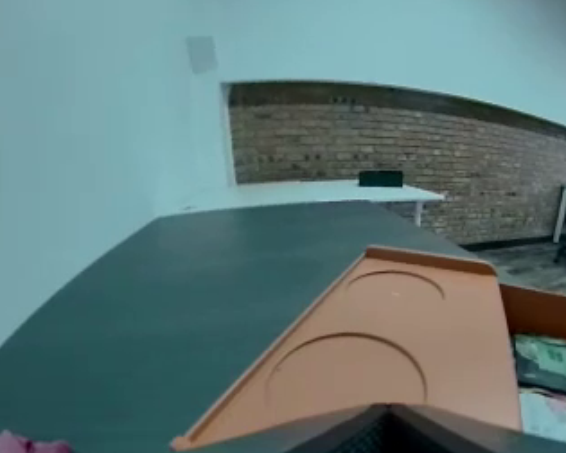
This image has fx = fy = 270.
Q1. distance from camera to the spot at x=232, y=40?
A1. I'd estimate 58.8 in.

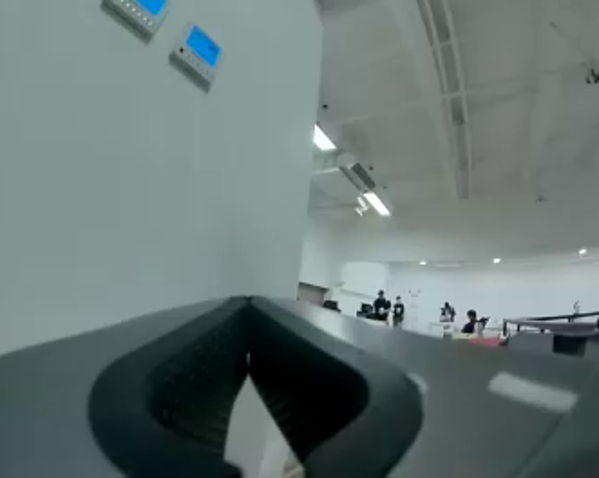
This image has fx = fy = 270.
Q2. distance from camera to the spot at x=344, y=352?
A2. I'd estimate 3.0 in.

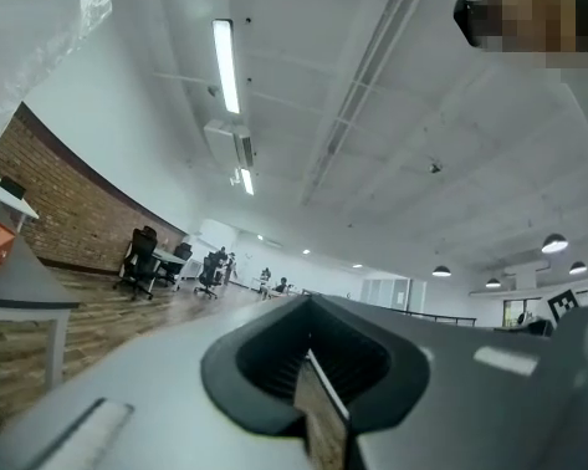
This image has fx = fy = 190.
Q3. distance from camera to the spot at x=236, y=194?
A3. I'd estimate 185.9 in.

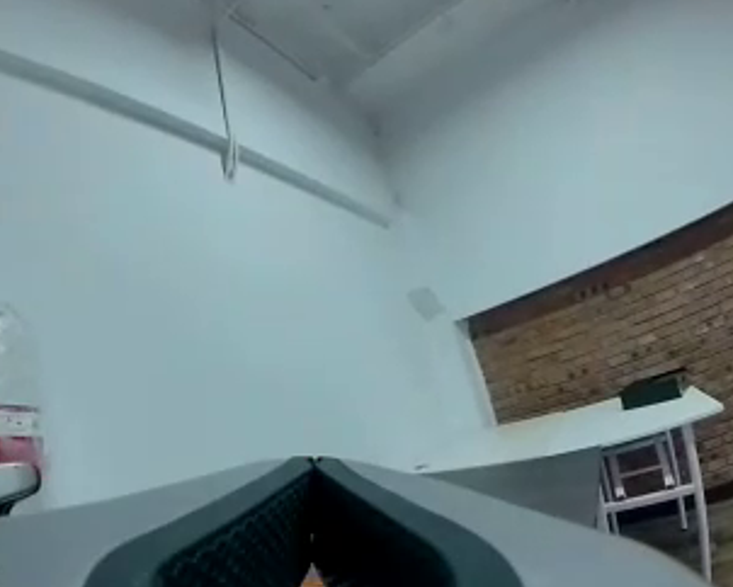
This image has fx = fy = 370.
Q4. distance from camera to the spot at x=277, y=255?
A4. I'd estimate 51.2 in.

